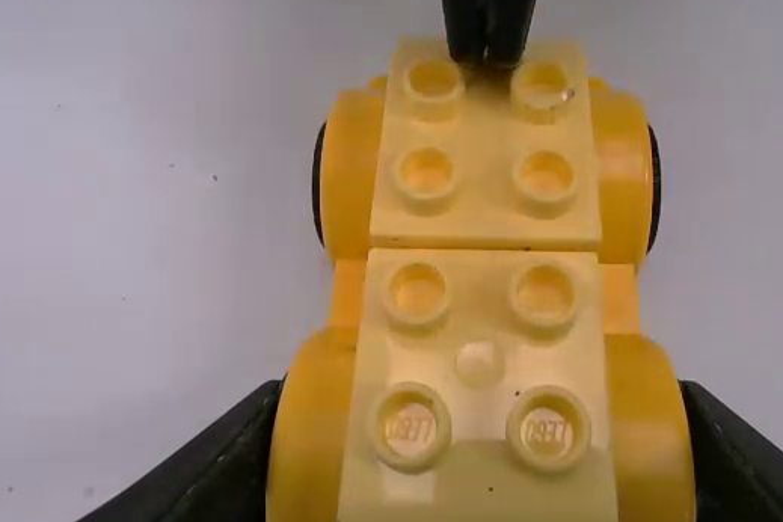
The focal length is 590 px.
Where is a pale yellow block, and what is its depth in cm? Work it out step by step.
Pixel: (456, 469)
Endpoints: (352, 404), (608, 404)
Size in pixels = 608 − 352 = 256 px
Real size ≈ 3.2 cm
Depth = focal length × real size / size in pixels = 590 × 3.2 / 256 = 7.4 cm
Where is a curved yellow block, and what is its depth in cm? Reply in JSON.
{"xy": [650, 432], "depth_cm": 7.7}
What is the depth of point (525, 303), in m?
0.08
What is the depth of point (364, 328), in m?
0.08
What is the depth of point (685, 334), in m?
0.11
